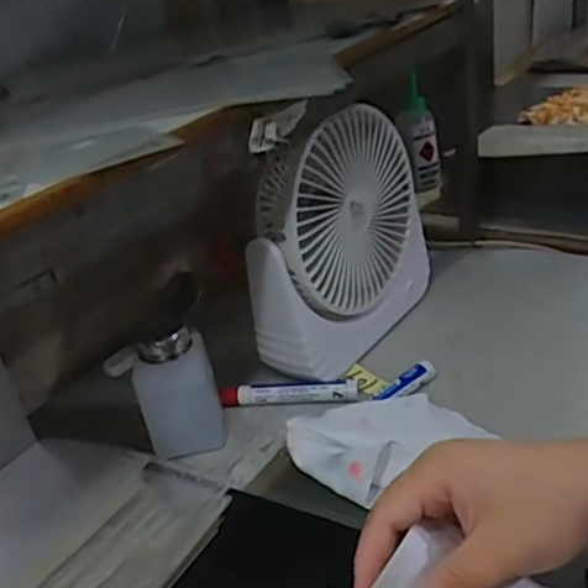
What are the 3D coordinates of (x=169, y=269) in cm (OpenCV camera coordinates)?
(-14.2, -2.7, 82.0)

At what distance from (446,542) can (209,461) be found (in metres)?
0.231

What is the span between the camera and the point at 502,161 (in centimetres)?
82.6

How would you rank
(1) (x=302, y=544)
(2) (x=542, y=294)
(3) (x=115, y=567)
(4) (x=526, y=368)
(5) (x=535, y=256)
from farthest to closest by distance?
1. (5) (x=535, y=256)
2. (2) (x=542, y=294)
3. (4) (x=526, y=368)
4. (1) (x=302, y=544)
5. (3) (x=115, y=567)

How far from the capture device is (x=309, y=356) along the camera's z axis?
0.562 meters

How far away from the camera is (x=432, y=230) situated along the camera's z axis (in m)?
0.822

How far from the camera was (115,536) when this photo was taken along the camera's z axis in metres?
0.433

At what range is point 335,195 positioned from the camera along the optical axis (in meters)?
0.562

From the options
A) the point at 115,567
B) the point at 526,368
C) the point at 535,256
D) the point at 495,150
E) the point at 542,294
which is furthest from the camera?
the point at 495,150

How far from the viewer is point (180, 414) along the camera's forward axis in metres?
0.530

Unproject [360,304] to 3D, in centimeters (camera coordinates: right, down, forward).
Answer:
(5.7, 0.9, 60.4)

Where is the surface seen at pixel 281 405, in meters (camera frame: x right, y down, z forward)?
(-0.011, 0.092, 0.577)

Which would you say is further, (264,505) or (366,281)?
(366,281)

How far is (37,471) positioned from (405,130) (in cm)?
67.4

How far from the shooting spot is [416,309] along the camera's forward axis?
68.8cm

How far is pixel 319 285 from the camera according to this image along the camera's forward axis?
1.816 feet

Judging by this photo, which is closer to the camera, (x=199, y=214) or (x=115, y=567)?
(x=115, y=567)

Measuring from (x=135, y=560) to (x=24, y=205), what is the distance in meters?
0.226

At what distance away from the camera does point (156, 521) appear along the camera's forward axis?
453mm

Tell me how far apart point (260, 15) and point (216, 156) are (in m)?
0.434

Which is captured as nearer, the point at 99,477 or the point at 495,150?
the point at 99,477

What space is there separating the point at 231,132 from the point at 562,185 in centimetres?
49.1

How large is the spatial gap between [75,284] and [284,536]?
35.3 centimetres
